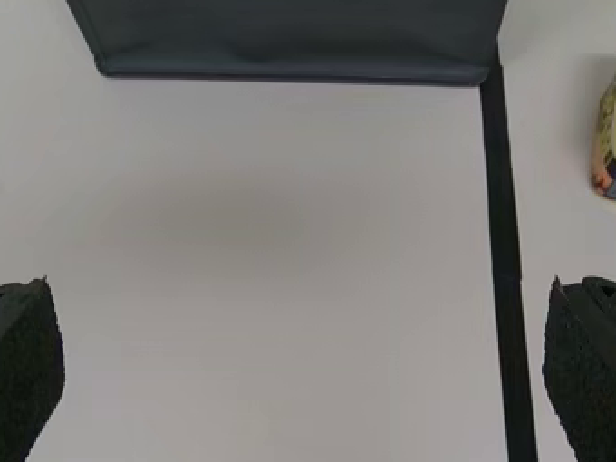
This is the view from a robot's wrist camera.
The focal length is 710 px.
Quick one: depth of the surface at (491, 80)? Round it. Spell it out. Fifty-four centimetres
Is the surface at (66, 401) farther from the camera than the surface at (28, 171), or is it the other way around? The surface at (28, 171)
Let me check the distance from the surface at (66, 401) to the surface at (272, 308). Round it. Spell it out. Fourteen centimetres
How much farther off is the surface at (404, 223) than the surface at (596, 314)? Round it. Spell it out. Thirty-nine centimetres
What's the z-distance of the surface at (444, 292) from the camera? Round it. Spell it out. Forty-six centimetres
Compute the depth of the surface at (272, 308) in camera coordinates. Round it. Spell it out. Forty-six centimetres
